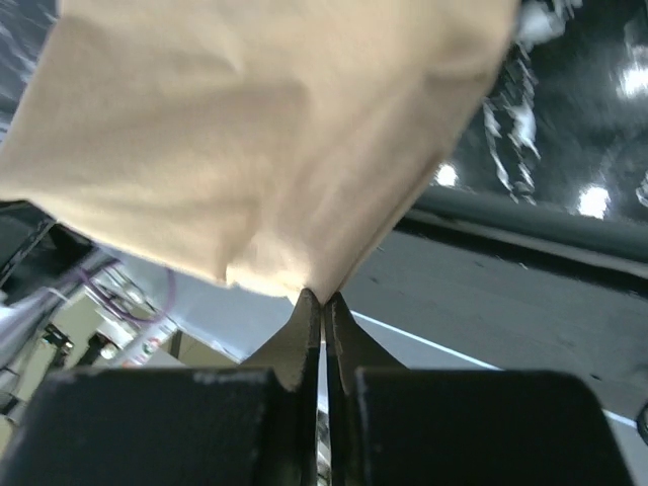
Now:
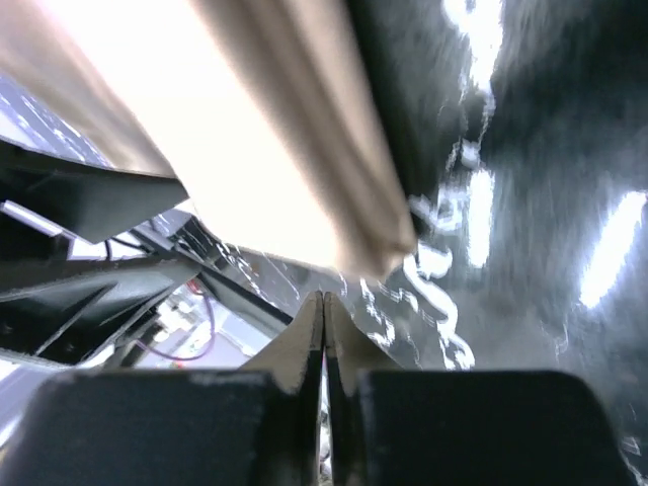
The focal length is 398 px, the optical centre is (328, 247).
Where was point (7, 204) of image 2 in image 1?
out of view
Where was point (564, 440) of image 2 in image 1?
on the gripper
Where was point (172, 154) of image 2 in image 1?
out of view
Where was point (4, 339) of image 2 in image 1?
out of view
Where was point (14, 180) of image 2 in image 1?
out of view
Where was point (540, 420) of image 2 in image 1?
on the gripper
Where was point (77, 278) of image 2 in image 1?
out of view
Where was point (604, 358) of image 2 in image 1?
out of view
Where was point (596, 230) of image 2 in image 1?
out of view
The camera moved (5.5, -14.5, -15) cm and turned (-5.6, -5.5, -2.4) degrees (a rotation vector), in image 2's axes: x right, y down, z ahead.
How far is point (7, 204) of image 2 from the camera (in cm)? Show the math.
Match in image 1: out of view, so can't triangulate
Depth: about 19.4 cm
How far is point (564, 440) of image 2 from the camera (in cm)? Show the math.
Match in image 1: it moves with the camera, so can't triangulate
Depth: about 3.0 cm
